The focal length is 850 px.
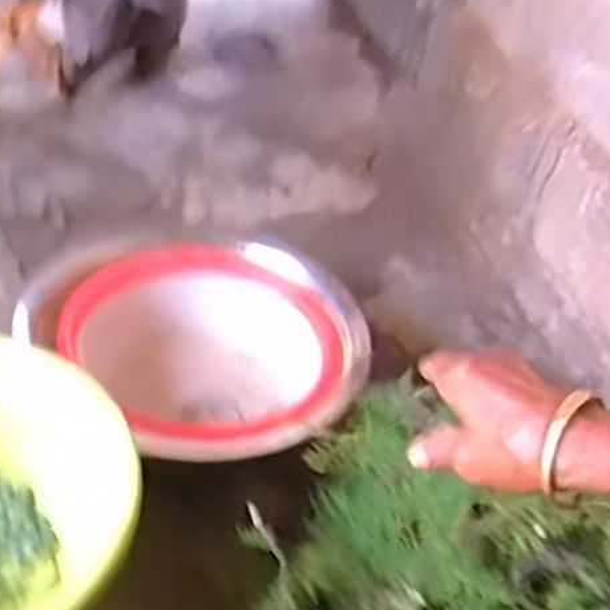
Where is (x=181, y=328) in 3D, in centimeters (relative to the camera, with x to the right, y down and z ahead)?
(-17.5, 3.4, 117.1)

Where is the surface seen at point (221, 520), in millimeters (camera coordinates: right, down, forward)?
(-104, 265, 1026)

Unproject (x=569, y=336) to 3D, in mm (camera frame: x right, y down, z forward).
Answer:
(395, 51, 1345)

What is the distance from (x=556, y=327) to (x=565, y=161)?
264 mm

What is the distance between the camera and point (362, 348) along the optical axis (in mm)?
1103

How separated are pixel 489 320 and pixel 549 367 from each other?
11.3 centimetres

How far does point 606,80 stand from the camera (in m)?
1.276

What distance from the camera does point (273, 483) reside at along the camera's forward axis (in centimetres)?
102.7

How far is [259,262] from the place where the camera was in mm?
1242

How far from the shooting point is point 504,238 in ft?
5.099

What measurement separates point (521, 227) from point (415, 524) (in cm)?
73.3

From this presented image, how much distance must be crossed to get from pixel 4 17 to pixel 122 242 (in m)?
0.692

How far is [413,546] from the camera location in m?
0.925

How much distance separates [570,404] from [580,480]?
39 mm

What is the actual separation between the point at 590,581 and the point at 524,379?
1.882 feet

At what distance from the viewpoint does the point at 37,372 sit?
0.926m

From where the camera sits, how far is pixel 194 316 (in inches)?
46.80

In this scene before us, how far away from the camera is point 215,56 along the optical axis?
2.130 metres
